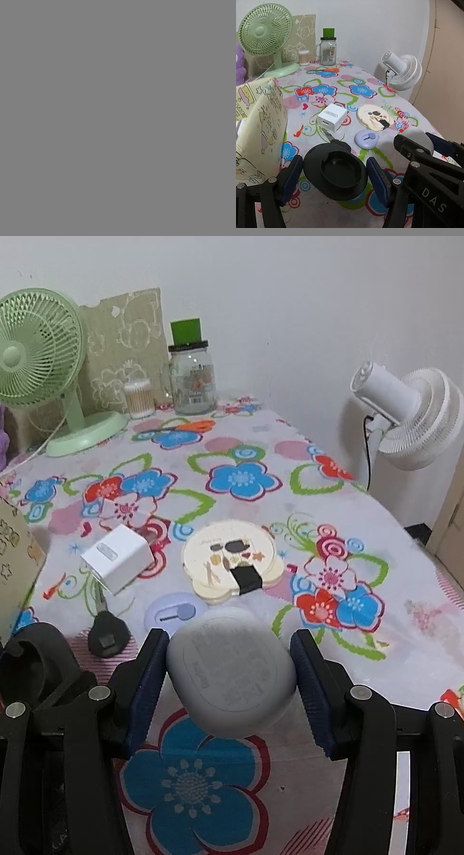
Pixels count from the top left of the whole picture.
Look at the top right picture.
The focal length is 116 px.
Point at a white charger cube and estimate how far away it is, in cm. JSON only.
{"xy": [332, 117], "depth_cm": 20.2}
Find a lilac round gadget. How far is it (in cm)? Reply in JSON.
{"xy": [367, 139], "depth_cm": 18.8}
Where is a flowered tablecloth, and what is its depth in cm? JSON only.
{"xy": [325, 218], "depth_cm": 11.2}
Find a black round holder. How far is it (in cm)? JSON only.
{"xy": [335, 173], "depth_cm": 10.8}
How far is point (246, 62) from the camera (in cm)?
40.5
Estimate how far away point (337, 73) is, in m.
0.418
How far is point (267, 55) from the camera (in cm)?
32.2
